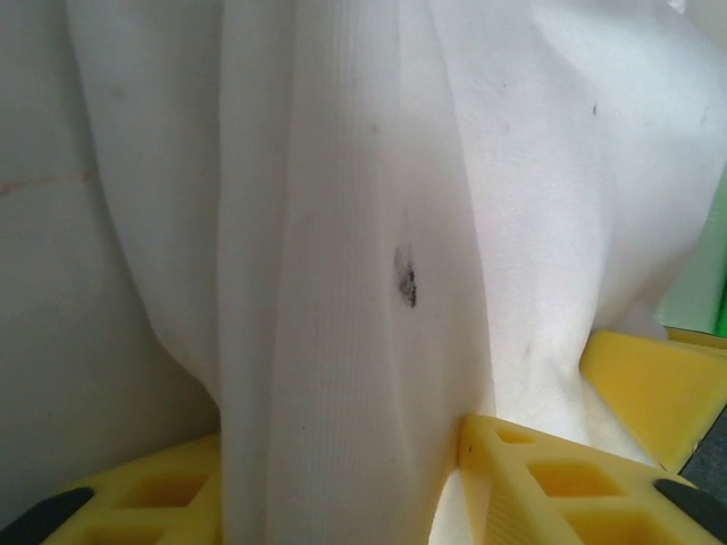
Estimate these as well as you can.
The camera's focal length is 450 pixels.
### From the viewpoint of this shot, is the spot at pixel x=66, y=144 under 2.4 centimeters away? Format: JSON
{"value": false}

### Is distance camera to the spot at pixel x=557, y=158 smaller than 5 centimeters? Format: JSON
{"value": false}

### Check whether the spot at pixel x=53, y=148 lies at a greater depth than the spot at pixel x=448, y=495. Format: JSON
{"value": false}

